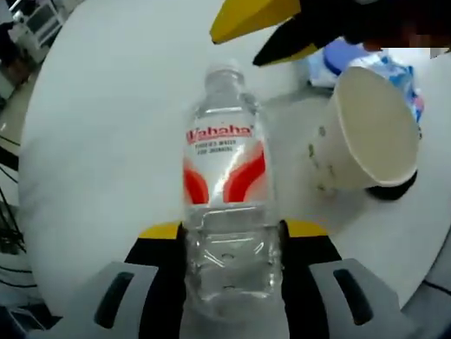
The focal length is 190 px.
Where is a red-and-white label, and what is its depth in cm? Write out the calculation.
Location: (224, 162)
Opposite edges: (220, 114), (226, 203)
Apparent size = √((226 − 220)² + (203 − 114)²) = 89 px
True size ≈ 4.6 cm
Distance = focal length × true size ÷ apparent size = 190 × 4.6 ÷ 89 = 9.8 cm
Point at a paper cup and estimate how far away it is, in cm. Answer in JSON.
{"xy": [348, 144], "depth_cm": 7.1}
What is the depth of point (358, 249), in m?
0.111
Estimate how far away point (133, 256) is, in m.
0.067
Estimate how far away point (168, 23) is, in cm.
23.5
